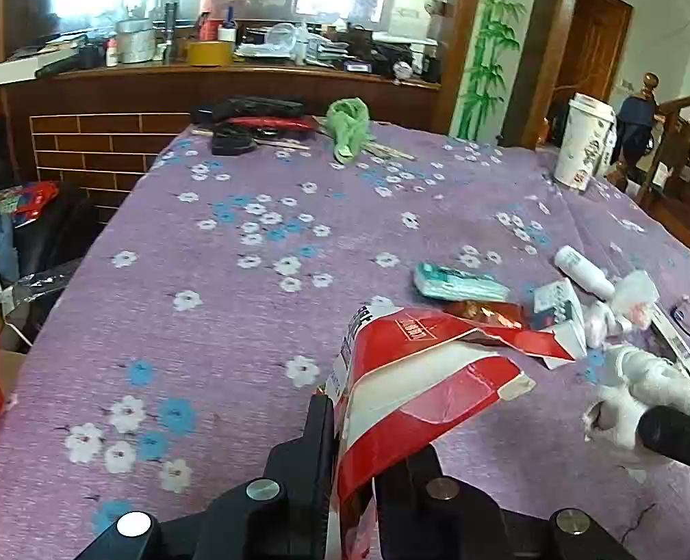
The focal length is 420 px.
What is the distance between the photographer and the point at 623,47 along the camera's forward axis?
3672mm

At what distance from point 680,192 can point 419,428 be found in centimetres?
355.6

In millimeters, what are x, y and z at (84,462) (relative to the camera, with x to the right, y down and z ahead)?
(-150, 103, 191)

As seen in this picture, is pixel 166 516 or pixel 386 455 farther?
pixel 166 516

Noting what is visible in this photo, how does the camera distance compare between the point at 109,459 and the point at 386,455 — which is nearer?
the point at 386,455

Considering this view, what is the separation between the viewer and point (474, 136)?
45.07 inches

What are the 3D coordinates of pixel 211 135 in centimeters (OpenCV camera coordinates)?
(-19.8, -21.6, 57.9)

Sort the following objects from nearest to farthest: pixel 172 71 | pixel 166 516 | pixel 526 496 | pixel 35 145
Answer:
1. pixel 166 516
2. pixel 526 496
3. pixel 172 71
4. pixel 35 145

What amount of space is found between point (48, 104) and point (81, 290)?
2.988 feet

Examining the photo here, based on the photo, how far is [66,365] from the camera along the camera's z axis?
0.243m

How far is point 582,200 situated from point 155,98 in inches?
36.48

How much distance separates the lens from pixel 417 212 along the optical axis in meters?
0.499

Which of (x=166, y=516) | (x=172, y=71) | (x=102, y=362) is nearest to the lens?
(x=166, y=516)

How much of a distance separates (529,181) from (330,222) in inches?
17.61

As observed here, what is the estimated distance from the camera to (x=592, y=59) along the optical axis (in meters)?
3.880

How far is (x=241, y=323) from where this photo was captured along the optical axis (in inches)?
12.16

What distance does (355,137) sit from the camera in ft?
2.127

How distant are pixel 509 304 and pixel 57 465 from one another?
1.127 feet

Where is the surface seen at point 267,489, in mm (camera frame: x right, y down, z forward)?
(-16, 42, 76)

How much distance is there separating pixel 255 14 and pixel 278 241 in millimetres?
834

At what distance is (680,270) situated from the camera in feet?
1.655

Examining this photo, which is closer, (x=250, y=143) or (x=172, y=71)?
(x=250, y=143)

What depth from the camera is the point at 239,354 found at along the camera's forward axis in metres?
0.284
